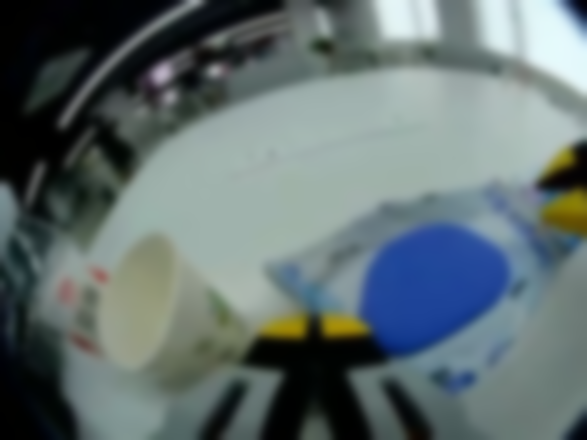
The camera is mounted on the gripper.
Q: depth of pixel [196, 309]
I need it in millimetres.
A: 76 millimeters
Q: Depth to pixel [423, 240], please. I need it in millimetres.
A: 121 millimeters
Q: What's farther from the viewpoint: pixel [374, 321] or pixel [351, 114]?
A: pixel [351, 114]
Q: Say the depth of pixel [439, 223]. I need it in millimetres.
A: 126 millimeters
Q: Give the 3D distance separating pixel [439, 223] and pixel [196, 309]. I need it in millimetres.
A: 157 millimeters
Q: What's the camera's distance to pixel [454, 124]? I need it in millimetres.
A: 236 millimeters
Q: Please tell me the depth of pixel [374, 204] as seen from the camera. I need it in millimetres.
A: 174 millimeters
